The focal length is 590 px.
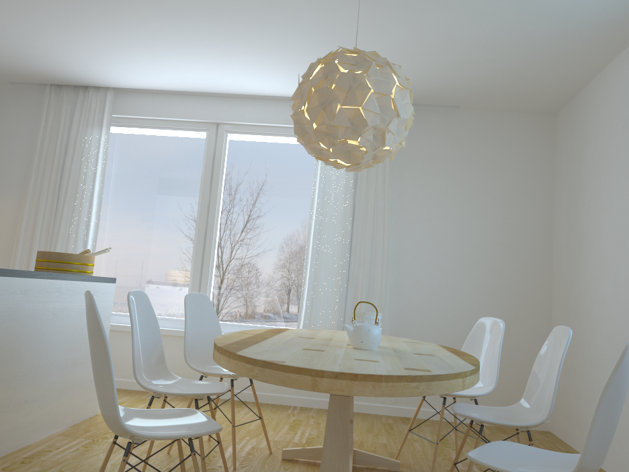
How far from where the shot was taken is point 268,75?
4859 mm

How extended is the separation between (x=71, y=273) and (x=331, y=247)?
2141 millimetres

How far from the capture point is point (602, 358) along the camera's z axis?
398 centimetres

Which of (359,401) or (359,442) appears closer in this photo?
(359,442)

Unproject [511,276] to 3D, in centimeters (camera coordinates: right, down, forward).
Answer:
(169, 35, 513)

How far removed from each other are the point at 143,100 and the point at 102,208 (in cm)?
109

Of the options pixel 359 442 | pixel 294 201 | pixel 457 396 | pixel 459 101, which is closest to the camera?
pixel 457 396

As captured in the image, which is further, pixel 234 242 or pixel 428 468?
pixel 234 242

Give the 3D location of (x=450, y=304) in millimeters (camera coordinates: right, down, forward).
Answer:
(1169, 583, 5149)

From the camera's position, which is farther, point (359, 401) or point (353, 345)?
point (359, 401)

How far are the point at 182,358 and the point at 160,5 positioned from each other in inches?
117

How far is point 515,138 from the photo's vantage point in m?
5.25

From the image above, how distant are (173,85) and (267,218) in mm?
1471

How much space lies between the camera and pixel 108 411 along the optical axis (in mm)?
1907

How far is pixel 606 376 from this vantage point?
12.8 ft

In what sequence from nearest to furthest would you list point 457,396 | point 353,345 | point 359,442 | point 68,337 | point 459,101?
point 353,345, point 457,396, point 68,337, point 359,442, point 459,101

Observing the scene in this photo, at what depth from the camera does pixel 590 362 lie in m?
4.18

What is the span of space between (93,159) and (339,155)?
11.1 feet

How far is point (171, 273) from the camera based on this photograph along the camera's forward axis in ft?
17.9

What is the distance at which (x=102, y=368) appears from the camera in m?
1.91

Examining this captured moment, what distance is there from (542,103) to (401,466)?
319 centimetres

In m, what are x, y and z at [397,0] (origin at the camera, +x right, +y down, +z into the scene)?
(0.49, -1.39, 3.44)

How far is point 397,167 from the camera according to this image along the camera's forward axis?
531 centimetres
